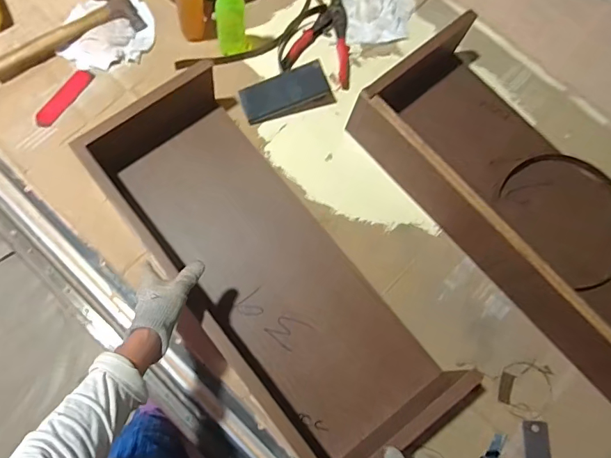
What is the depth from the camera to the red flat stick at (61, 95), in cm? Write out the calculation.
Opposite edges: (89, 71), (37, 126)
Real size parallel to the image plane ≈ 15.4 cm
Apparent size = √((89 − 37)² + (126 − 71)²) = 76 px
Focal length ≈ 420 px
Depth = focal length × real size ÷ apparent size = 420 × 15.4 ÷ 76 = 85.1 cm
